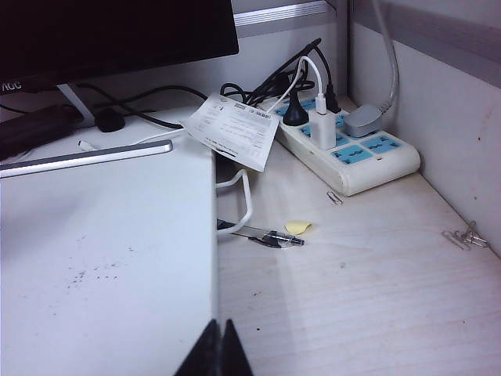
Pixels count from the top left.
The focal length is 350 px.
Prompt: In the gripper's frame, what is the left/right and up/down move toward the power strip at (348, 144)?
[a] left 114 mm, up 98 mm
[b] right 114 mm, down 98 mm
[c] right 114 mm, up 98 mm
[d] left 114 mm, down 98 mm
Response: b

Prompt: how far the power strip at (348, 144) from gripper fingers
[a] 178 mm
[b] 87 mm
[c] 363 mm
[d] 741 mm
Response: c

